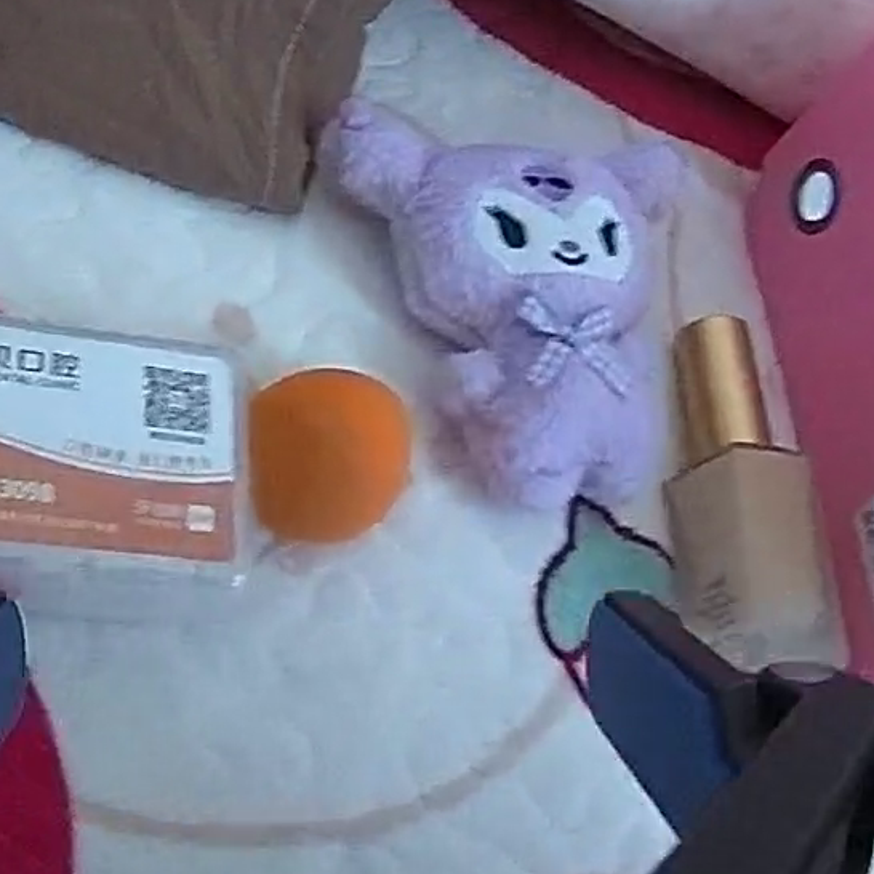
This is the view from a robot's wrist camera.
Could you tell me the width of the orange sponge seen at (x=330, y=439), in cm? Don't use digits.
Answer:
Four centimetres.
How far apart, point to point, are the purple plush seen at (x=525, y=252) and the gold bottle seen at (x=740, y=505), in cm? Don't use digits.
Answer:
Nine centimetres.
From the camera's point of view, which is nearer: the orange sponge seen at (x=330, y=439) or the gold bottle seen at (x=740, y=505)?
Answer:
The orange sponge.
